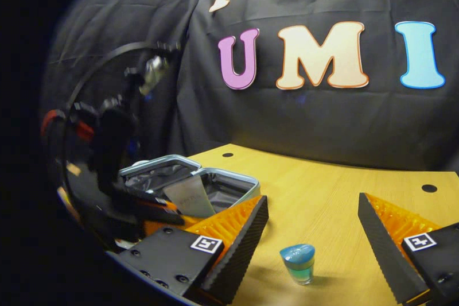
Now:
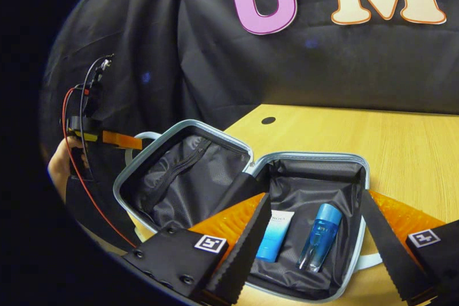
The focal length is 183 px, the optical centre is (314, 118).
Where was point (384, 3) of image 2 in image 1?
[316, 70]
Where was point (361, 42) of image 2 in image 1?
[296, 104]
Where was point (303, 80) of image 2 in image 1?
[256, 129]
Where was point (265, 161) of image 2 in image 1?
[205, 171]
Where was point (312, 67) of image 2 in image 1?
[263, 119]
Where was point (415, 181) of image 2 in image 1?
[298, 210]
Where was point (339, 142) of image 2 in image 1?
[263, 176]
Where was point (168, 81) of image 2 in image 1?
[165, 109]
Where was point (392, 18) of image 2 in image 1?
[320, 84]
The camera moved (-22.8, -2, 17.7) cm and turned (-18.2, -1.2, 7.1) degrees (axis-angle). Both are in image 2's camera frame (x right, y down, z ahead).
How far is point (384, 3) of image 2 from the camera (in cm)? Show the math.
Match in image 1: (316, 70)
Lens distortion: too large to triangulate
Depth by eye ≈ 42.8 cm
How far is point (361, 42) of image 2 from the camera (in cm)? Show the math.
Match in image 1: (296, 104)
Lens distortion: too large to triangulate
Depth by eye ≈ 52.4 cm
